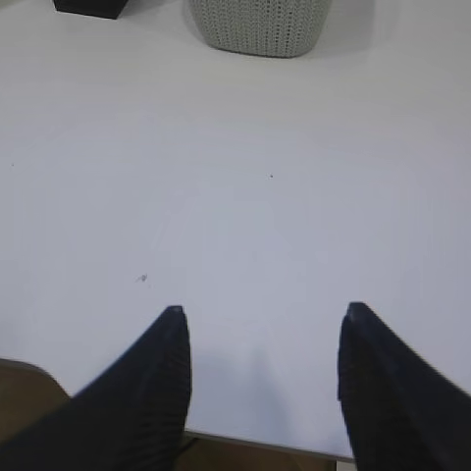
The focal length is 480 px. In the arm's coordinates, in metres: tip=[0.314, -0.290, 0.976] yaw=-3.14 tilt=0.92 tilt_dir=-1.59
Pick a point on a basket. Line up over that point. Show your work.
Basket: pixel (272, 28)
Spot straight below the gripper: (249, 414)
Offset right in the image: about 0.022 m
Offset up in the image: about 0.350 m
Image right, in the arm's axes = (cos(yaw), sin(yaw)) = (cos(-3.14), sin(-3.14)) = (-1.000, -0.002)
Image up, in the arm's axes = (-sin(yaw), cos(yaw)) = (0.002, -1.000)
Move = offset right * image right + offset up * image up = 0.022 * (-1.000, -0.002) + 0.350 * (0.002, -1.000) = (-0.021, -0.350) m
Goal = tip + move = (0.314, -0.290) + (-0.021, -0.350) = (0.293, -0.640) m
Distance to move = sqrt((-0.021)^2 + (-0.350)^2) = 0.351 m
Already lined up (within 0.02 m)? 0.351 >= 0.02, so no
